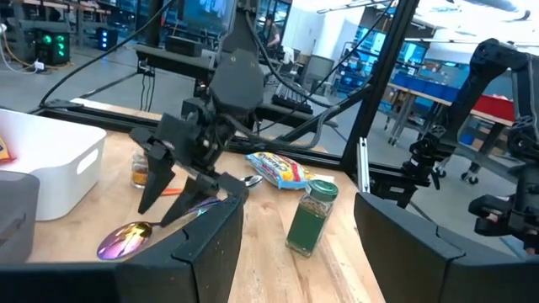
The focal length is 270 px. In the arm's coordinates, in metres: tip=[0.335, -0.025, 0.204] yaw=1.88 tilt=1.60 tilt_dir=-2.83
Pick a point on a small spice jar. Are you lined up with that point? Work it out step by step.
Small spice jar: pixel (139, 167)
Spot straight below the gripper: below the image
Gap right in the image ≈ -0.190 m
Gap up in the image ≈ 0.304 m
Image right, in the arm's axes = (cos(yaw), sin(yaw)) = (cos(1.88), sin(1.88)) = (-0.304, 0.953)
Image up, in the arm's axes = (-sin(yaw), cos(yaw)) = (-0.953, -0.304)
Move = gap right · image right + gap up · image up = -0.190 · (-0.304, 0.953) + 0.304 · (-0.953, -0.304) = (-0.232, -0.273) m
New position = tip + move = (0.335, -0.025) + (-0.232, -0.273) = (0.103, -0.298) m
Length of the move = √((-0.232)² + (-0.273)²) = 0.358 m
Lined up (within 0.02 m)? 0.358 ≥ 0.02, so no
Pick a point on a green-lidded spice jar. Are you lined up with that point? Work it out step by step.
Green-lidded spice jar: pixel (315, 206)
Spot straight below the gripper: below the image
Gap right in the image ≈ 0.078 m
Gap up in the image ≈ 0.230 m
Image right, in the arm's axes = (cos(yaw), sin(yaw)) = (cos(1.88), sin(1.88)) = (-0.304, 0.953)
Image up, in the arm's axes = (-sin(yaw), cos(yaw)) = (-0.953, -0.304)
Move = gap right · image right + gap up · image up = 0.078 · (-0.304, 0.953) + 0.230 · (-0.953, -0.304) = (-0.243, 0.004) m
New position = tip + move = (0.335, -0.025) + (-0.243, 0.004) = (0.092, -0.021) m
Length of the move = √((-0.243)² + 0.004²) = 0.243 m
Lined up (within 0.02 m)? 0.243 ≥ 0.02, so no
